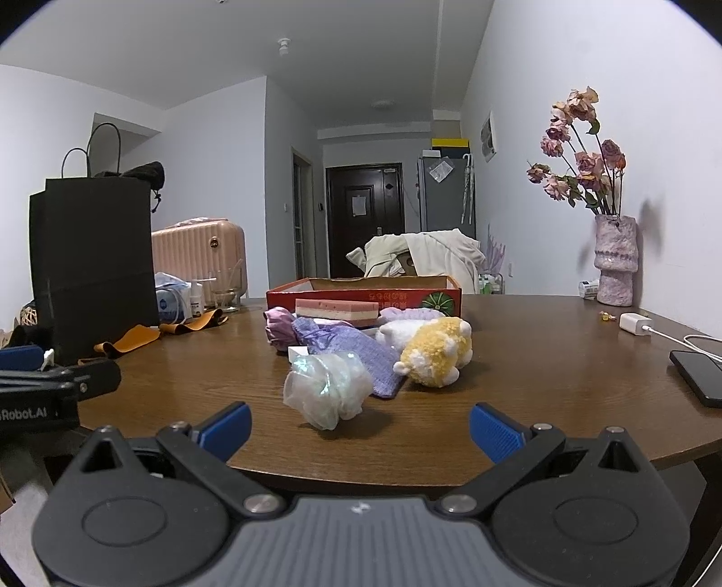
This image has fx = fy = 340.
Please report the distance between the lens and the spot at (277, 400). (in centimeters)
31.6
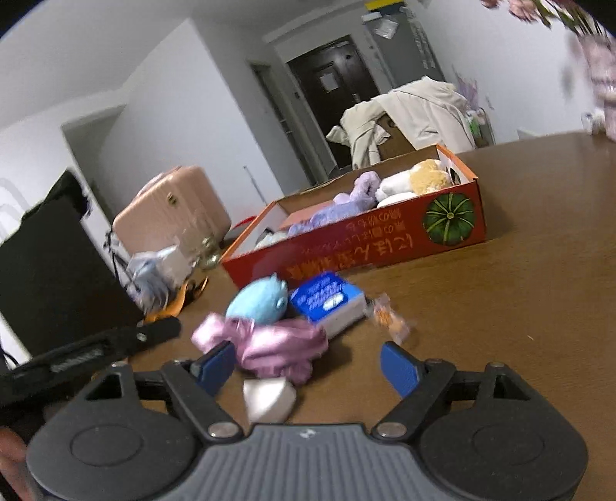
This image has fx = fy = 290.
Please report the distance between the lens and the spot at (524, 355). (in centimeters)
15.0
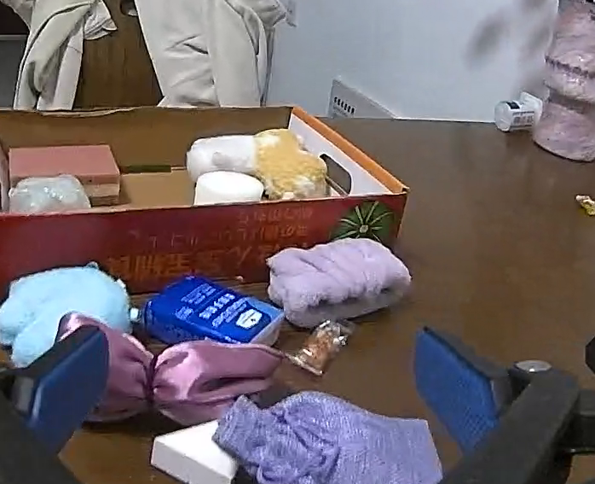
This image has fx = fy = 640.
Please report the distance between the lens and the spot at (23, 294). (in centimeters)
36.8
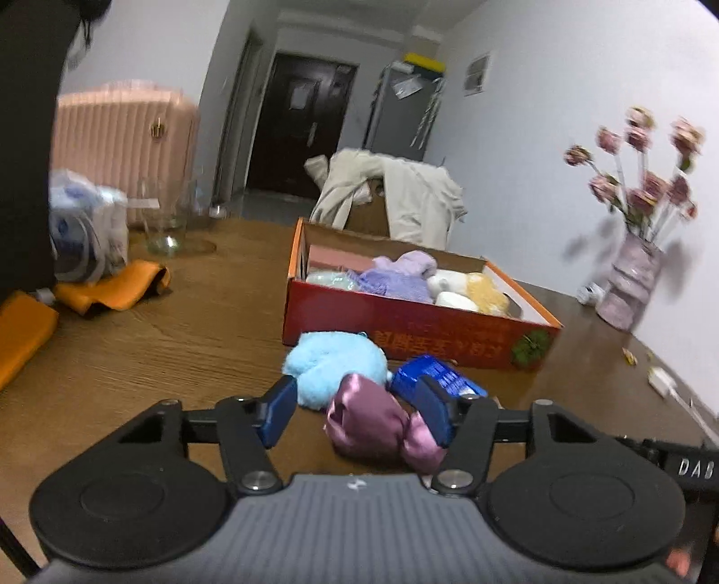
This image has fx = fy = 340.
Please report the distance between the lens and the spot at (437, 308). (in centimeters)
31.6
